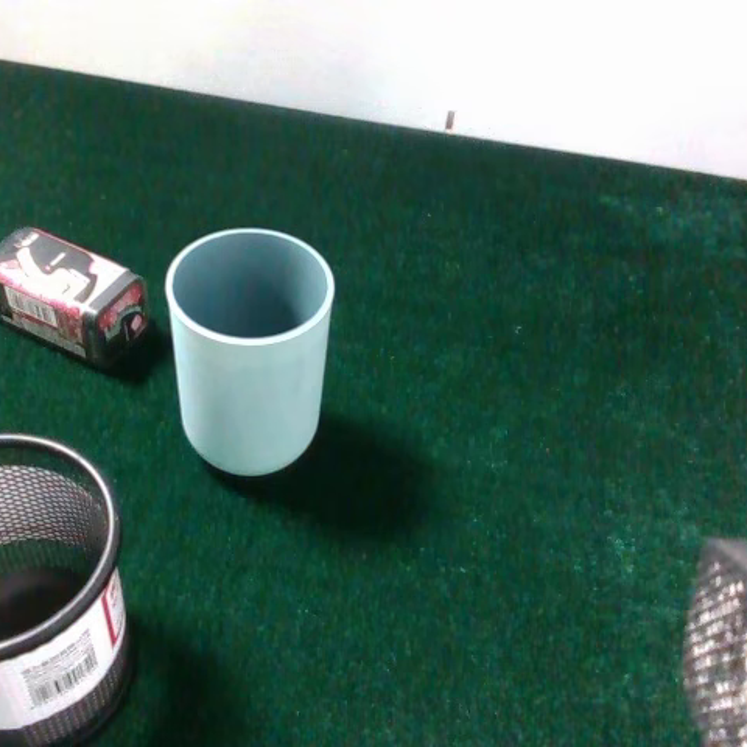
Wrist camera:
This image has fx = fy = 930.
the box seen at (56,291) from gripper fingertips ... 0.390 meters.
